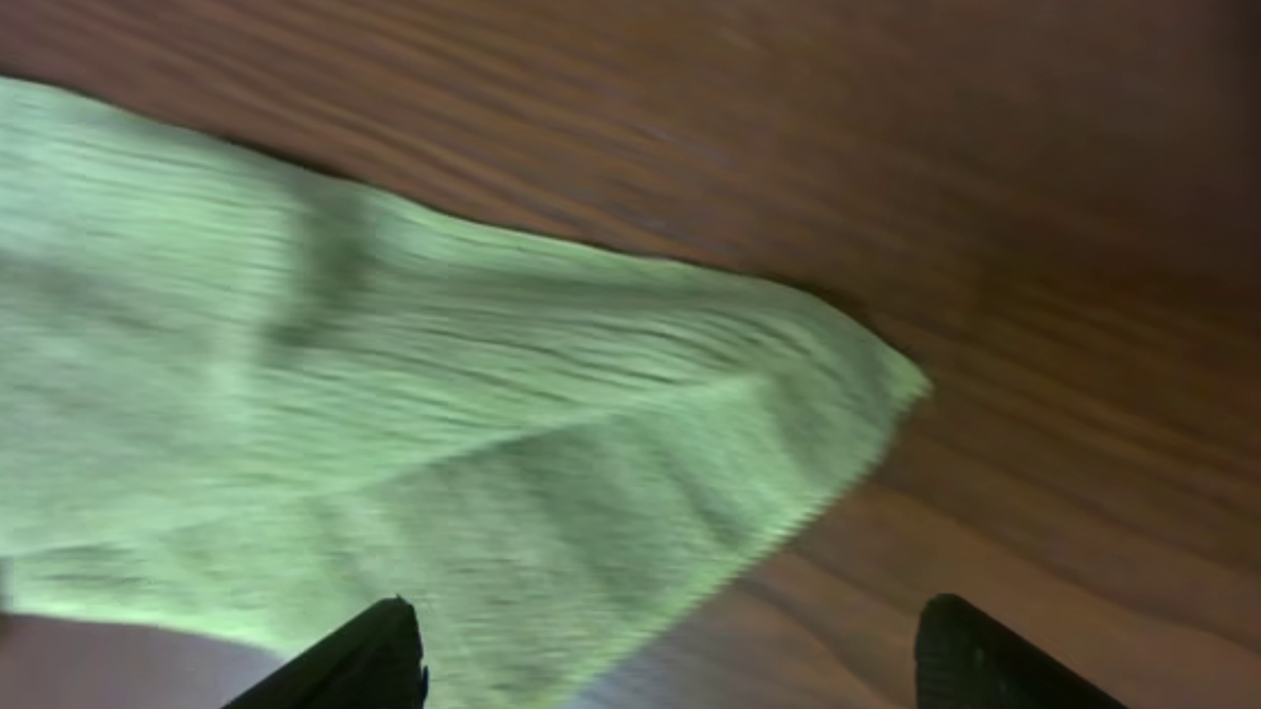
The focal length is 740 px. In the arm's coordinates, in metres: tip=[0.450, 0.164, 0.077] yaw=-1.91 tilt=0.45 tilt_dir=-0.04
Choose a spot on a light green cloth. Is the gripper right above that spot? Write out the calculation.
Light green cloth: pixel (451, 352)
Spot straight below the gripper: (710, 527)
Error right in the picture ≈ -0.066 m
Error up in the picture ≈ 0.043 m
Picture right, in the arm's axes = (cos(yaw), sin(yaw)) = (cos(-1.91), sin(-1.91)) = (-0.333, -0.943)
Picture up, in the arm's axes = (-sin(yaw), cos(yaw)) = (0.943, -0.333)
Move = error right · picture right + error up · picture up = -0.066 · (-0.333, -0.943) + 0.043 · (0.943, -0.333) = (0.063, 0.048) m
Target = tip + move = (0.450, 0.164) + (0.063, 0.048) = (0.513, 0.212) m
Length of the move = √(0.063² + 0.048²) = 0.079 m
Lined up (within 0.02 m)? 0.079 ≥ 0.02, so no
